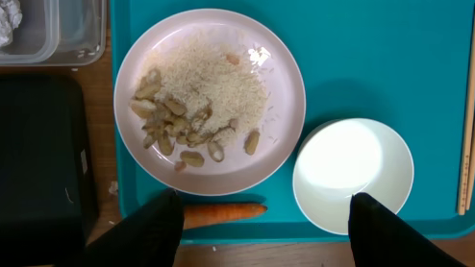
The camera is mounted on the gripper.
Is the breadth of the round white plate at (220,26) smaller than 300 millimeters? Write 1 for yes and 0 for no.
1
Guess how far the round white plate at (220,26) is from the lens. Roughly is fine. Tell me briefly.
The z-distance from the camera to the round white plate at (220,26) is 308 millimeters.
